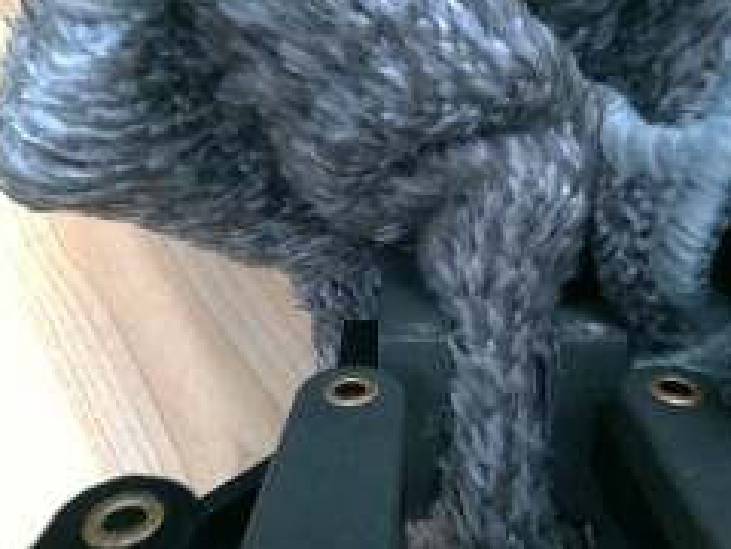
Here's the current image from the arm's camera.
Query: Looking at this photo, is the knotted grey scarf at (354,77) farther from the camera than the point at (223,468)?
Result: no
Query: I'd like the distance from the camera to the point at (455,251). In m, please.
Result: 0.080
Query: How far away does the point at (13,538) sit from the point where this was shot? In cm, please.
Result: 14.5
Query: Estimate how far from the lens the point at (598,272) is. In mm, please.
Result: 82
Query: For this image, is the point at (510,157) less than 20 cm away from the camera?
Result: yes
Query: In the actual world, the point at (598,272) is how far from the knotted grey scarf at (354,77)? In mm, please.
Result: 39
